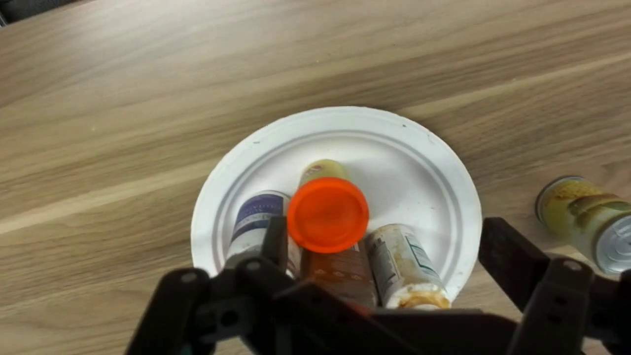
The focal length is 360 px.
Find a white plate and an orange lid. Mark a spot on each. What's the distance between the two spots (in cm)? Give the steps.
White plate: at (410, 176), depth ≈ 27.0 cm
Orange lid: at (327, 212), depth ≈ 22.3 cm
Difference in the image plane ≈ 6.7 cm
Depth difference = 27.0 − 22.3 = 4.7 cm
Straight-line distance = √(difference in the image plane² + depth difference²) = √(6.7² + 4.7²) = 8.2 cm
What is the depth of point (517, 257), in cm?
13.1
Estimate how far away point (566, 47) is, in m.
0.24
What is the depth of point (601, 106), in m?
0.26
